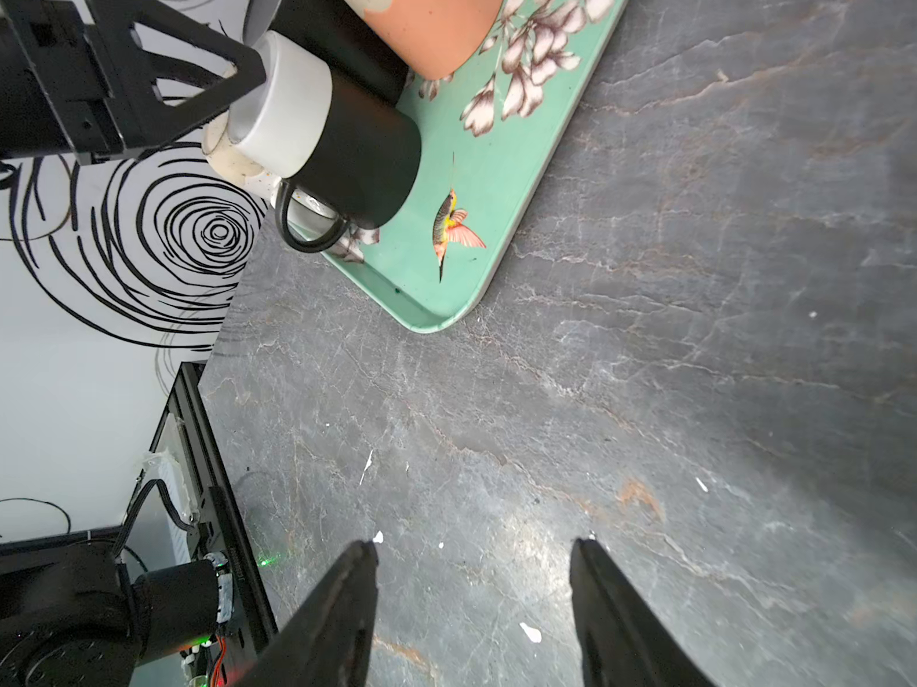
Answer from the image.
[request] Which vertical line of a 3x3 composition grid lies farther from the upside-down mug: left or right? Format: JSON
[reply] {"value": "right"}
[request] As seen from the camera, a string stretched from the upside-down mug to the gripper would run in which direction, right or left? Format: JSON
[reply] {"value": "right"}
